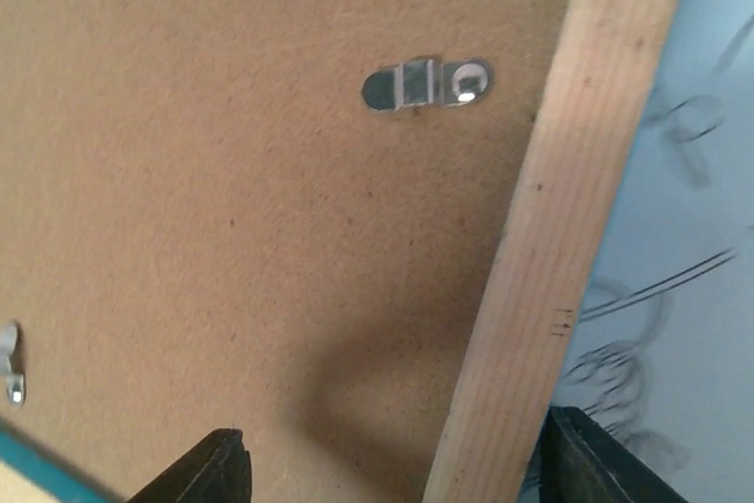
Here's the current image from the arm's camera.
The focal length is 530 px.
Euclidean distance to the brown backing board located at (130, 182) from fingertips: 9 cm.
forward distance from the fingertips along the tool axis to the small metal clip located at (421, 82): 4 cm.
lateral and vertical end effector move to the small metal clip located at (421, 82): Right by 1 cm, up by 6 cm.
